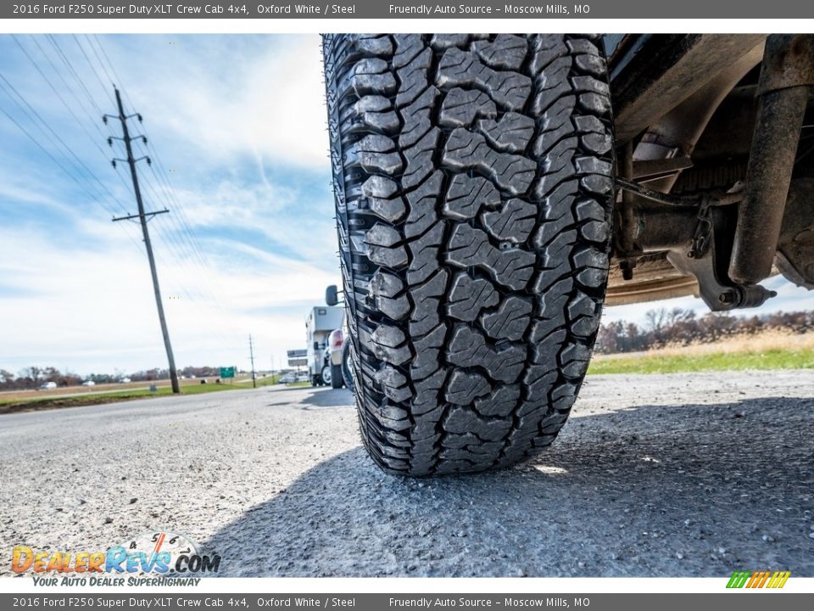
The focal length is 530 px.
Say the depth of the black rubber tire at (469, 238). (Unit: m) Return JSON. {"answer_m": 0.547}
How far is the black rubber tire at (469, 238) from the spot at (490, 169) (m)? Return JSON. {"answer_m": 0.073}
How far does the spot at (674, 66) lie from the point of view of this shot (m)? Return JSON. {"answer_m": 0.611}
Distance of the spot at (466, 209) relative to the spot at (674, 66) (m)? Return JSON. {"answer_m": 0.309}
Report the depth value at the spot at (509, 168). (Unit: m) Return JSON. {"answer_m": 0.545}
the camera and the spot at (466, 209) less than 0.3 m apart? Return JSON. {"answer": false}
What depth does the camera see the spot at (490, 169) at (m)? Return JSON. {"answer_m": 0.544}
